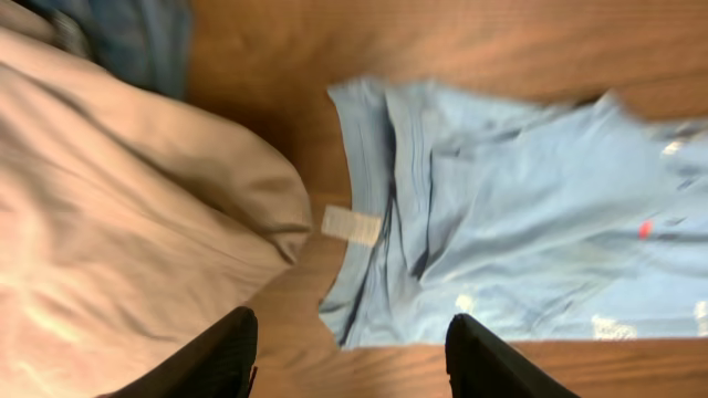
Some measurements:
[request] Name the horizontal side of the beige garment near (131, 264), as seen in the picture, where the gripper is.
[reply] right
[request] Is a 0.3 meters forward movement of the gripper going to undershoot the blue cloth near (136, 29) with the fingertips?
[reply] Nope.
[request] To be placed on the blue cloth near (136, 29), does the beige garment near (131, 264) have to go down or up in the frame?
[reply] up
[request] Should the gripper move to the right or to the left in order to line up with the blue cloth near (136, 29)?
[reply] left
